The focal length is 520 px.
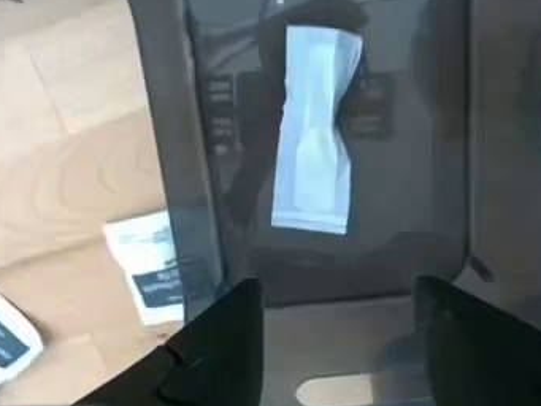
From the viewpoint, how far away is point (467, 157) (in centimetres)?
23.2

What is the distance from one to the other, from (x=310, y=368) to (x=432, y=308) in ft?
0.614

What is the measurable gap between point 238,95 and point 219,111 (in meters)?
0.011

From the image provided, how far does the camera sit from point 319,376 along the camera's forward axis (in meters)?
0.268

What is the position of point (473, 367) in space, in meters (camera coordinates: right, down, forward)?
(0.031, 0.025, 0.078)

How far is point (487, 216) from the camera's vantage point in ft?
0.789

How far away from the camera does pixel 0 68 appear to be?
22.7cm

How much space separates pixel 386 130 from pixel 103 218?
0.138 metres

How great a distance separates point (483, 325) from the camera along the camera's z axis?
0.079m

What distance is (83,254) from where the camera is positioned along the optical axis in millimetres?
251

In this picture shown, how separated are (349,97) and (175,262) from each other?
11.3 centimetres

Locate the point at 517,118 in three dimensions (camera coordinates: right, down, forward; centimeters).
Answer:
(11.1, -3.8, 22.6)

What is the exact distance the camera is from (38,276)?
0.256m

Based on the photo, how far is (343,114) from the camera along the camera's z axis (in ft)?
0.749

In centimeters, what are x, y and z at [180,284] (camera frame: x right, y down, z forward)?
(-4.4, 4.0, 25.3)

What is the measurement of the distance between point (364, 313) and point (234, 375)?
19.1cm

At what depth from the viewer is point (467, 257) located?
0.810 feet

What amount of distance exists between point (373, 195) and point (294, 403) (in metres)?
0.120
